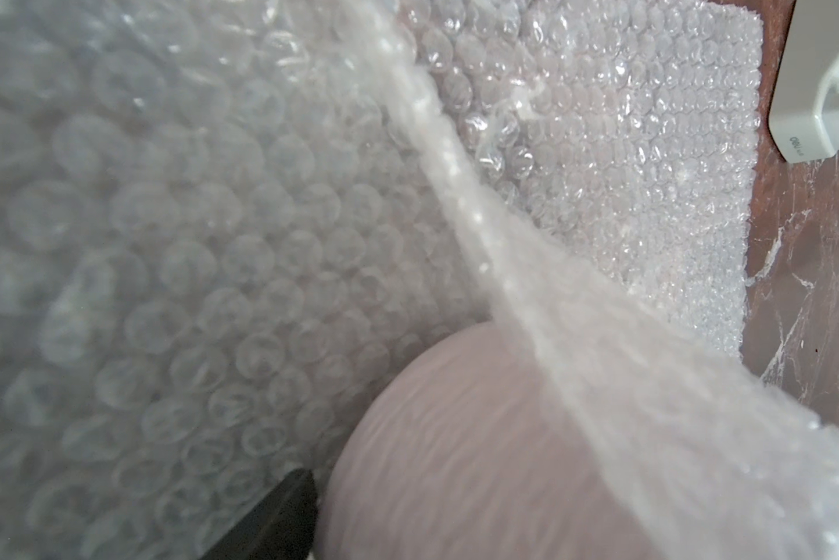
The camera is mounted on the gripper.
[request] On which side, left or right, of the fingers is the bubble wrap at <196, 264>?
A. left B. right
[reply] A
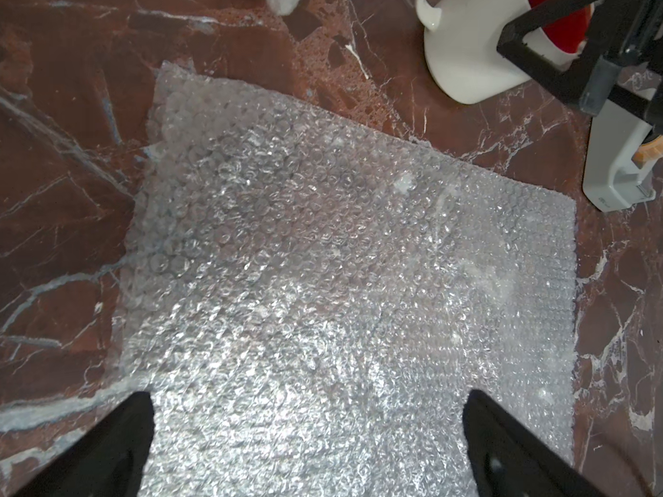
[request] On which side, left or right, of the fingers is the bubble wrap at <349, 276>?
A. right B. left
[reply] A
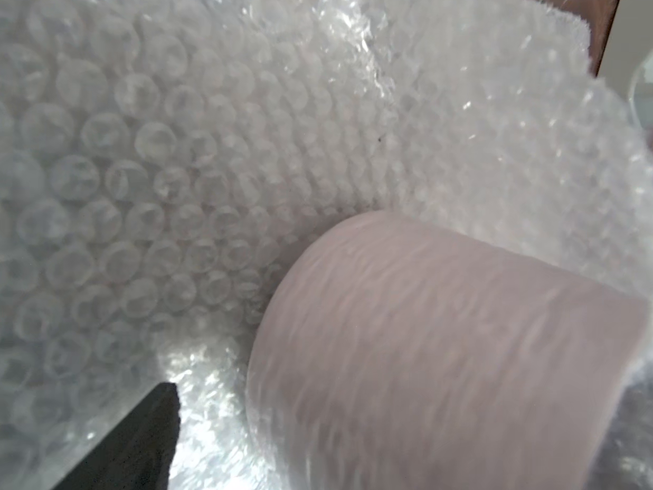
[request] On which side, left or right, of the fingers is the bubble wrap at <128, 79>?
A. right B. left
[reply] B
